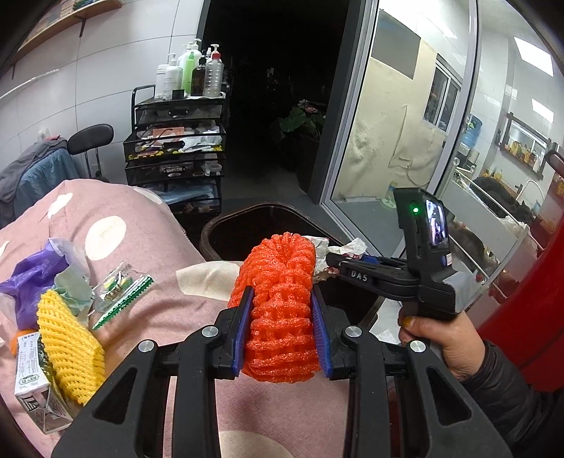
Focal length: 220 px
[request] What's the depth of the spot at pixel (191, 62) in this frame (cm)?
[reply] 58.3 centimeters, roughly.
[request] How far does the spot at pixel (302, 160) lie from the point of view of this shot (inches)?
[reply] Depth: 80.6 inches.
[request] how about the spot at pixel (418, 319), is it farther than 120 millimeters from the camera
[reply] Yep.
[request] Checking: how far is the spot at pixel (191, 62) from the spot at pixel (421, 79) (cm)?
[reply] I get 185.5 centimeters.
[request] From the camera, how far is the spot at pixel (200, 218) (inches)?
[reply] 28.6 inches from the camera.
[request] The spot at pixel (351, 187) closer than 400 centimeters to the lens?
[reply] Yep.
